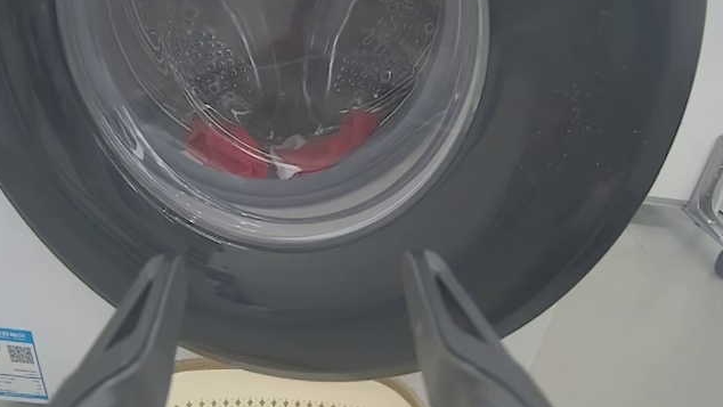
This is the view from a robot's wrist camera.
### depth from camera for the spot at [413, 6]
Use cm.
~40.9 cm.

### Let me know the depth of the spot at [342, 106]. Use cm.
~45.3 cm.

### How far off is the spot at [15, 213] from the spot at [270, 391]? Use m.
~0.277 m.

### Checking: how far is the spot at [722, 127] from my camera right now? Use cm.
~110.7 cm.

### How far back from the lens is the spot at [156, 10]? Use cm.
~40.4 cm.

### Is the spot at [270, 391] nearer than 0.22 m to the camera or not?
No.

